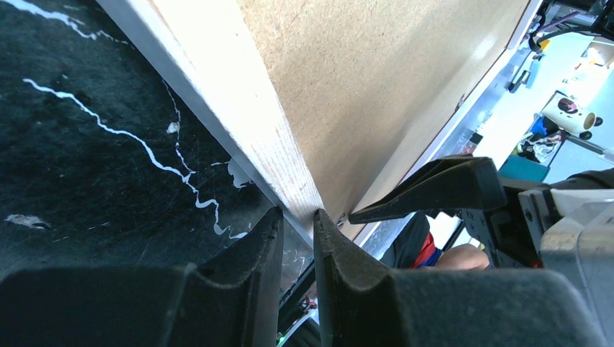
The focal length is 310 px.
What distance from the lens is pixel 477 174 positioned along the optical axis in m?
0.138

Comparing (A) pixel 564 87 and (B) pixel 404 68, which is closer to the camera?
(B) pixel 404 68

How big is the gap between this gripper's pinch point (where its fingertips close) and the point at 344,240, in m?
0.051

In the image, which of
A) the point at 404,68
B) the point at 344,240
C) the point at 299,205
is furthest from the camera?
the point at 404,68

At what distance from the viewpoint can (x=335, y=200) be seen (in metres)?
0.206

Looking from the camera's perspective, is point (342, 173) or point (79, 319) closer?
point (79, 319)

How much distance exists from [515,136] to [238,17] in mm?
2843

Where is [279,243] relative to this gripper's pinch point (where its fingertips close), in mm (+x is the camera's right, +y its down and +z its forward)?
(-6, 8, -28)

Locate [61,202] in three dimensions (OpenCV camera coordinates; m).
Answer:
(-0.054, 0.006, 0.070)

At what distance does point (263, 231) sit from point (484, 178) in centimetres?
10.0

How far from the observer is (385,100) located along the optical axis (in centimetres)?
17.8

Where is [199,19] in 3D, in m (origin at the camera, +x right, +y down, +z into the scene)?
(-0.020, -0.031, 0.061)

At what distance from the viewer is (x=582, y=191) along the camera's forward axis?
0.447 ft

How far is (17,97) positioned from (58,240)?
0.037 meters

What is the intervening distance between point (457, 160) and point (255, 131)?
14.2 centimetres

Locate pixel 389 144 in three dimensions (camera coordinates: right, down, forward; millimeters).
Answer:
(66, -23, 232)

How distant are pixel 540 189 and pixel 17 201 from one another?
186 millimetres

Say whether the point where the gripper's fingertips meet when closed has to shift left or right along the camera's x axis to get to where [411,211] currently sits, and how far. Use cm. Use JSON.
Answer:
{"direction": "right", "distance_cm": 7.1}

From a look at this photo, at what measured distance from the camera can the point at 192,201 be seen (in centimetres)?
10.5

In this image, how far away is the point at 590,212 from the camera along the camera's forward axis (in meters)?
0.114

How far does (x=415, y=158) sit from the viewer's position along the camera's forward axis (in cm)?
33.4

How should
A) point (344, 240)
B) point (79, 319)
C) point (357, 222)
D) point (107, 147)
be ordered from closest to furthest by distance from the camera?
point (79, 319), point (107, 147), point (344, 240), point (357, 222)

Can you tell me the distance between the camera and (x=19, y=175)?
0.060m

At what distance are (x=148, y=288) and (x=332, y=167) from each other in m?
0.145

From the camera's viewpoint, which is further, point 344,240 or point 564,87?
point 564,87

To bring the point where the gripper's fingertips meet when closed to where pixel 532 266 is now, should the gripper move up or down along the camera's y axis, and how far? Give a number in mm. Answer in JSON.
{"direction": "down", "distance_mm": 26}

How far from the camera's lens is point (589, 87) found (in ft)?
8.035
